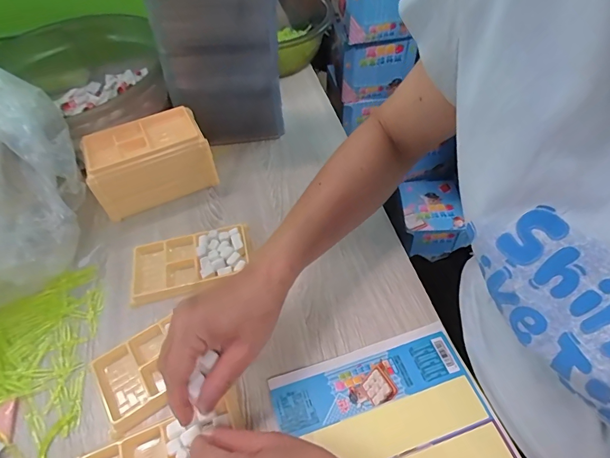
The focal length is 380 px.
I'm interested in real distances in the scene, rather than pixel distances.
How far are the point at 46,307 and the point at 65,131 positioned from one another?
0.195 metres

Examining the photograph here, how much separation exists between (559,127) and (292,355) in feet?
0.910

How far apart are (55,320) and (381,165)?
0.374 meters

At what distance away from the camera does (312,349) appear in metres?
0.367

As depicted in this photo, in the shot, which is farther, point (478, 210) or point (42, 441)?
point (42, 441)

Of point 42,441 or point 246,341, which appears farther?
point 42,441

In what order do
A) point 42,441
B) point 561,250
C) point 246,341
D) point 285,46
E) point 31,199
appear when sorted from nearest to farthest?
point 561,250, point 246,341, point 42,441, point 31,199, point 285,46

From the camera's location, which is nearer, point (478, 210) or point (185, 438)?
point (478, 210)

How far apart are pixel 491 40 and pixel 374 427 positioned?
0.296m

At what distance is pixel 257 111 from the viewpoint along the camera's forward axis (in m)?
0.530

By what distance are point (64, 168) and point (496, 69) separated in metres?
0.416

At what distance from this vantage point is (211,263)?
1.394ft

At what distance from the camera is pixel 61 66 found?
0.680 m

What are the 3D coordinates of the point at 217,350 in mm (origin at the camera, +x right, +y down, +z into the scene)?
(-69, 96, 301)

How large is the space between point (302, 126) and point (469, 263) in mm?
315

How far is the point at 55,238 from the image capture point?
40.3 centimetres

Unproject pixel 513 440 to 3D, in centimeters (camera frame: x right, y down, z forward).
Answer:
(16.9, 17.2, 31.3)

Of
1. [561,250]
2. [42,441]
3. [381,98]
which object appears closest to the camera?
[561,250]

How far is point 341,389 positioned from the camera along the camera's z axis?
1.118 feet

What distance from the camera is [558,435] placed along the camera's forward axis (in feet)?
0.929

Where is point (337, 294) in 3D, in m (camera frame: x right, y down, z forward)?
(0.034, 0.069, 0.406)

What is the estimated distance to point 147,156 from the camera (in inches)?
17.53

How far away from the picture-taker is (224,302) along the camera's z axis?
0.298m
